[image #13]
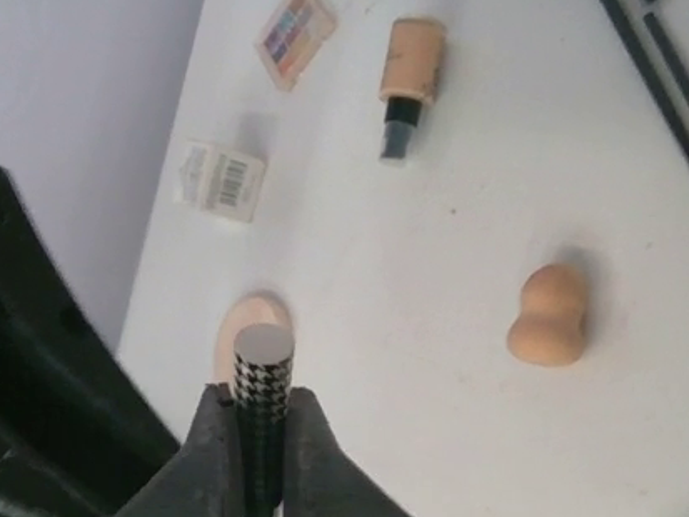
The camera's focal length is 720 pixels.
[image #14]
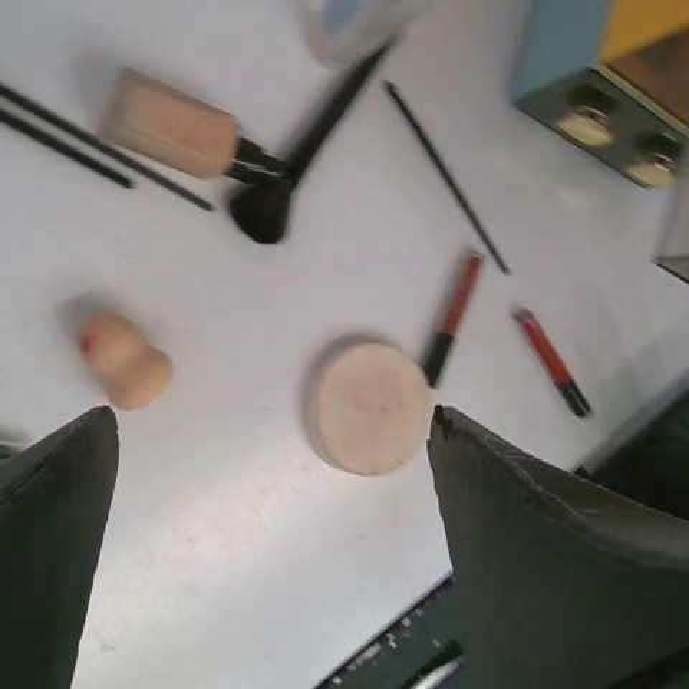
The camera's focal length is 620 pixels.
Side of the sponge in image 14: left.
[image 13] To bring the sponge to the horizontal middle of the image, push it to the left.
